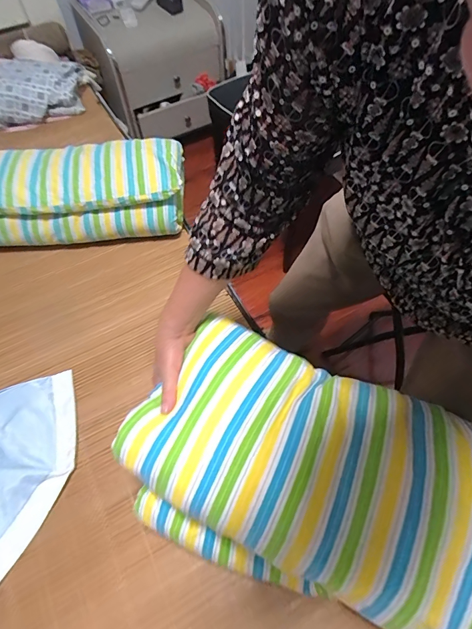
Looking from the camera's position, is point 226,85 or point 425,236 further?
point 226,85

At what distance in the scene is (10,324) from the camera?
0.759 meters

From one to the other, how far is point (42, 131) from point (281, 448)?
1.202 meters

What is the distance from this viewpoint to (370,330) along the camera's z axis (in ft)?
3.582

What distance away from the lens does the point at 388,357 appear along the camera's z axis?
1.199 meters

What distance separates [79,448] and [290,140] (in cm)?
57.7

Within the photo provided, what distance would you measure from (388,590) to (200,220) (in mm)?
444

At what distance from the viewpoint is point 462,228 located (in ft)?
0.900

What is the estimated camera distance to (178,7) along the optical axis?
133.2 cm

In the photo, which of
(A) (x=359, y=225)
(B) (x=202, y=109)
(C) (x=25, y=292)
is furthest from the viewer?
(B) (x=202, y=109)

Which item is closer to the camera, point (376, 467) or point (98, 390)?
point (376, 467)

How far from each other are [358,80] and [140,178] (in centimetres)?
63.8

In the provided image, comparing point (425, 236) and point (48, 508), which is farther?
point (48, 508)

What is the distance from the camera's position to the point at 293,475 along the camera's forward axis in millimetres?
407

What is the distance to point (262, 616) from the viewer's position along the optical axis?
1.632 feet

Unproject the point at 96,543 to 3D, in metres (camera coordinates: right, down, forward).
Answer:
(-0.207, 0.339, 0.545)

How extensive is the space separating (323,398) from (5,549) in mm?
513

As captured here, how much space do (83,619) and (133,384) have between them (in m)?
0.344

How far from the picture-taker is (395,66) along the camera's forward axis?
0.227 m

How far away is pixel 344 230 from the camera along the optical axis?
59.1 cm

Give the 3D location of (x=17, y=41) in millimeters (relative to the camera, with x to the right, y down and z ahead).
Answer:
(-668, -831, 1146)

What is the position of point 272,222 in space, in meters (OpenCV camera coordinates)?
(0.042, -0.105, 0.431)

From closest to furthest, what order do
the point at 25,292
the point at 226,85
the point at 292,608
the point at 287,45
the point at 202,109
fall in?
the point at 287,45 → the point at 292,608 → the point at 25,292 → the point at 226,85 → the point at 202,109
